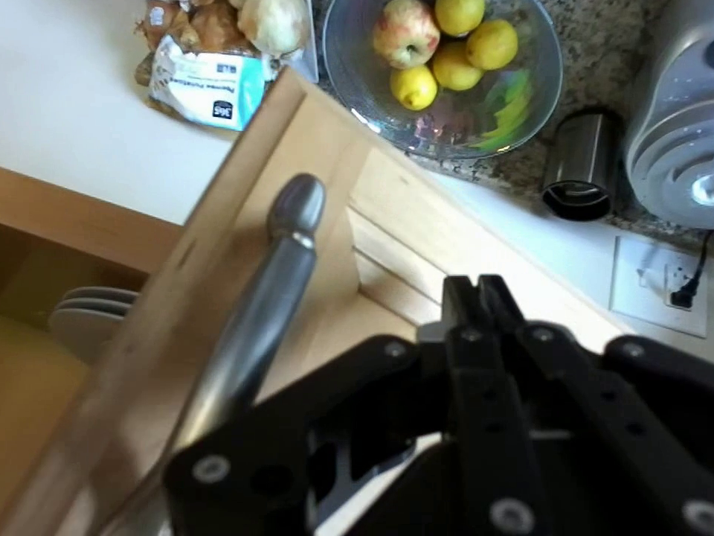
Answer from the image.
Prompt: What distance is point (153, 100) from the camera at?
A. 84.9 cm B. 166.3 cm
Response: A. 84.9 cm

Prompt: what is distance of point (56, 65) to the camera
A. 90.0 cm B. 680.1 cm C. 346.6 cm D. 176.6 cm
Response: A. 90.0 cm

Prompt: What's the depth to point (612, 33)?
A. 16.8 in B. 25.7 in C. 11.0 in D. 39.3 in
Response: B. 25.7 in

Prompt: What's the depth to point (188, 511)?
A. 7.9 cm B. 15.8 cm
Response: A. 7.9 cm

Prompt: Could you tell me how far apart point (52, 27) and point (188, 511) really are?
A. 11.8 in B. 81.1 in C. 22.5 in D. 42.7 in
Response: D. 42.7 in

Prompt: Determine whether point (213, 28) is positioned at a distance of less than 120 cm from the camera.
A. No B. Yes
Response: B. Yes

